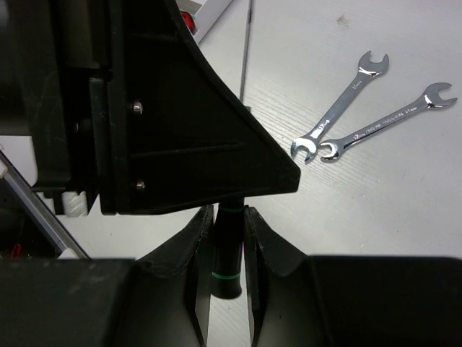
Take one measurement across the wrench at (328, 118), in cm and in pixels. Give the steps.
Real span: about 12.8 cm
Opposite edges: (303, 148), (375, 63)
Apparent span = sqrt((375 - 303)^2 + (148 - 63)^2) = 111 px
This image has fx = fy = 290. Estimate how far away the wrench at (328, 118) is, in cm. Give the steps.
Distance from the camera = focal length * real span / apparent span = 290 * 12.8 / 111 = 33.4 cm
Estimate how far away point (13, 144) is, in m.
0.478
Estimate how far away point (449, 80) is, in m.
0.294
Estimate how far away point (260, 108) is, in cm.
35.3
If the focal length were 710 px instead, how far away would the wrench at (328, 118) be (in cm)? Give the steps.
Distance from the camera = focal length * real span / apparent span = 710 * 12.8 / 111 = 81.9 cm
